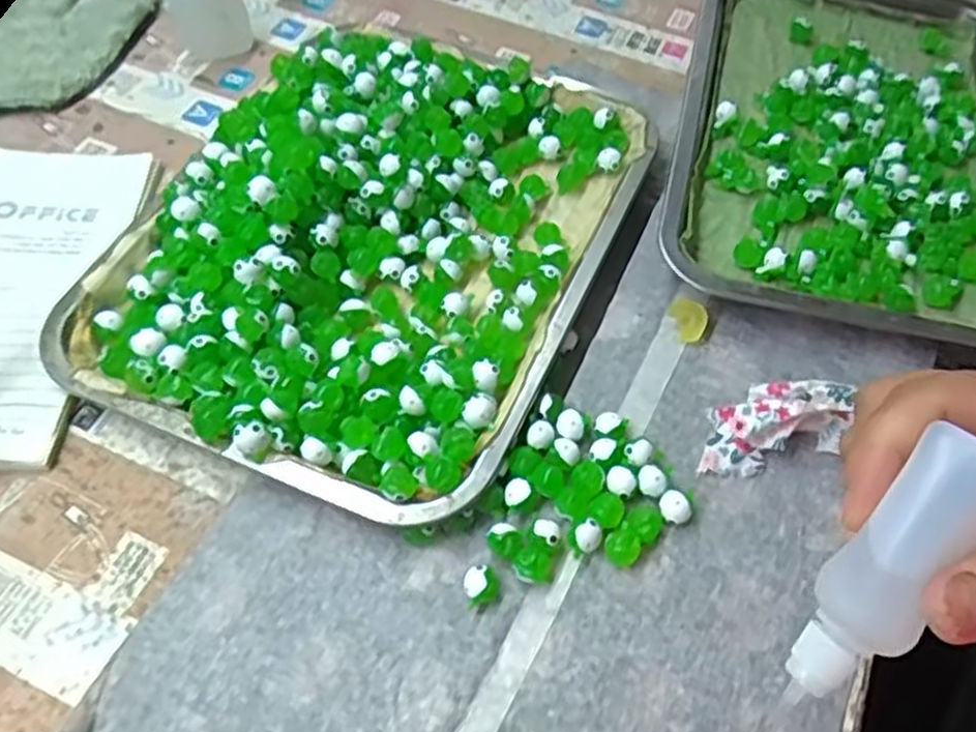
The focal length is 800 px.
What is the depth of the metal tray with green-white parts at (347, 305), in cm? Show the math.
Edges: (441, 44), (233, 465)
Real size ≈ 26.0 cm
Size in the image = sqrt((441 - 233)^2 + (465 - 44)^2) = 470 px
Depth = focal length * real size / size in the image = 800 * 26.0 / 470 = 44.3 cm
